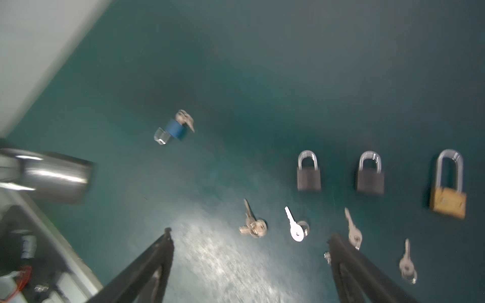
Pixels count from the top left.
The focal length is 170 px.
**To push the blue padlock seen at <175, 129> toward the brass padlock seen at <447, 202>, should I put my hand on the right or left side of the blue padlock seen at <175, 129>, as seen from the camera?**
left

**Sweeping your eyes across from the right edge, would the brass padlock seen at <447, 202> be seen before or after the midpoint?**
before

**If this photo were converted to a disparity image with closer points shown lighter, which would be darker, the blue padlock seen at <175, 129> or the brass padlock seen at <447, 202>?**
the blue padlock

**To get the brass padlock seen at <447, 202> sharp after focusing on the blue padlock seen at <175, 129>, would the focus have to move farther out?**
no

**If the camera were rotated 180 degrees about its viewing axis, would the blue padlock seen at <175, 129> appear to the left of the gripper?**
no

